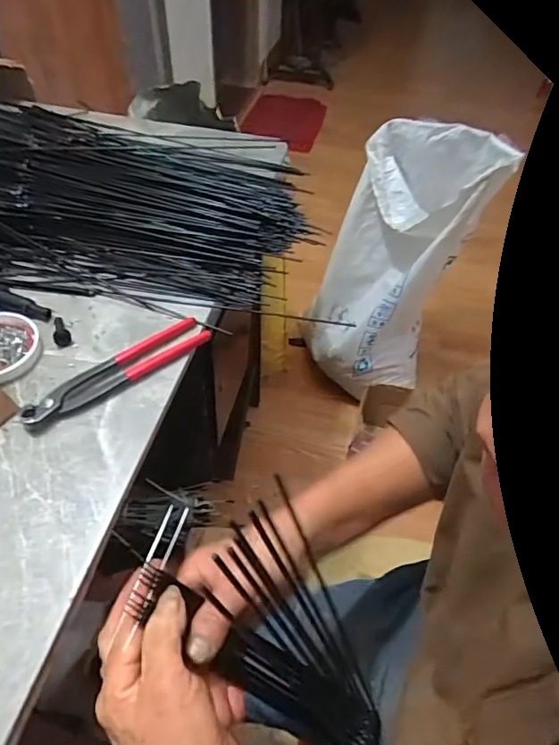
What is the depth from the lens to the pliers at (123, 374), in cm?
49.3
